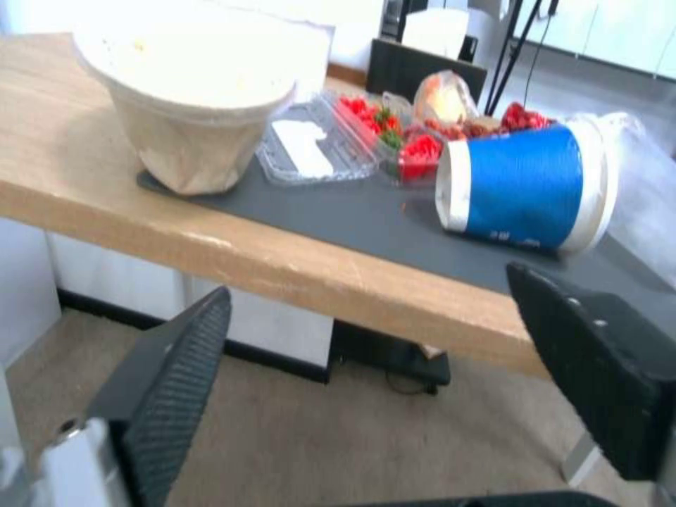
- point column 264, row 355 range from camera: 43 inches
- more remote of point column 462, row 296 and point column 347, row 484: point column 347, row 484
- depth at point column 105, row 450: 3 inches
- point column 586, row 215 camera range: 10 inches
- more distant of point column 385, row 396 / point column 378, row 198: point column 385, row 396
